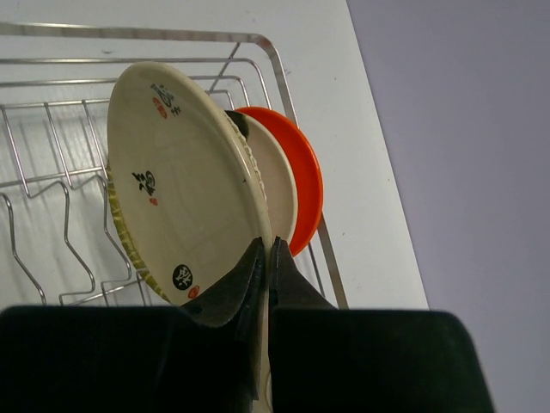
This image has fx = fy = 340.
Weighing the surface at <514, 246> against the surface at <157, 209> for camera distance, the nearer is the surface at <157, 209>.
Straight-line distance, the surface at <157, 209> to the surface at <522, 224>: 0.447 m.
From the camera's viewpoint, the farther of the surface at <522, 224> and the surface at <160, 287> is the surface at <522, 224>.
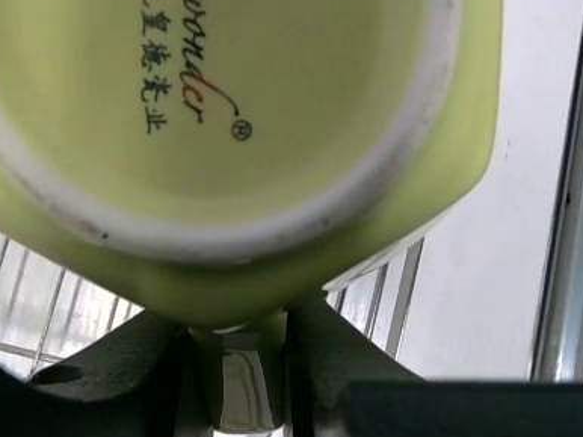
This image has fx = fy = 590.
Weighing the surface at <375, 433> against the surface at <185, 344> for camera distance, the nearer is the surface at <375, 433>.
Straight-line distance, the surface at <369, 402> to the surface at <311, 73>: 0.046 m.
From the camera's viewpoint, the farther of the surface at <311, 73> and the surface at <369, 402> is the surface at <311, 73>.
